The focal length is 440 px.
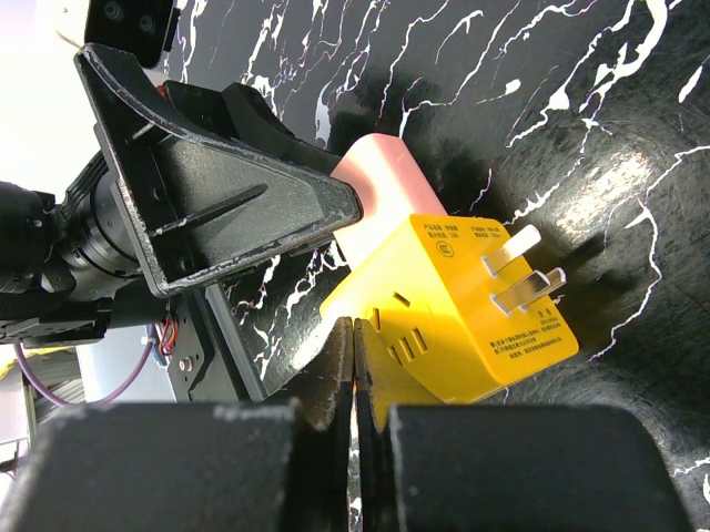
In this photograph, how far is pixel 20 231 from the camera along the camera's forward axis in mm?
200

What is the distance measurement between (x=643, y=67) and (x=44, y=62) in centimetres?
59.9

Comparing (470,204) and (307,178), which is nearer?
(307,178)

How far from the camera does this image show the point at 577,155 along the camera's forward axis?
154mm

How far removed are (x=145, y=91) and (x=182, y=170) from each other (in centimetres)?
3.3

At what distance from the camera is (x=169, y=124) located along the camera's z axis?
0.158 meters

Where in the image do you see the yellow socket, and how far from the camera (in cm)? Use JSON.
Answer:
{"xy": [466, 304], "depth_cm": 12.3}

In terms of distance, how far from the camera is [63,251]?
0.224 metres

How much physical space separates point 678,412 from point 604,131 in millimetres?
95

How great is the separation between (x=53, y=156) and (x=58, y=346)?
0.363 metres

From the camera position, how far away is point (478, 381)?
0.382 feet

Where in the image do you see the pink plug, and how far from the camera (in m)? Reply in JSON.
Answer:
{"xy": [383, 183], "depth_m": 0.162}

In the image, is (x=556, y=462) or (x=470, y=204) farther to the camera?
(x=470, y=204)

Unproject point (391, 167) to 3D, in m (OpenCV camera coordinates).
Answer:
(0.012, -0.038, 0.162)

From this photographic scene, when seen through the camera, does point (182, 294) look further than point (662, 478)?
Yes

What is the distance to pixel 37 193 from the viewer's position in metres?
0.216

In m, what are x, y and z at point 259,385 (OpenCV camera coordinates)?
(-0.076, 0.087, 0.330)

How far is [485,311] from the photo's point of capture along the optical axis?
0.126 m

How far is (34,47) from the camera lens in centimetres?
47.6
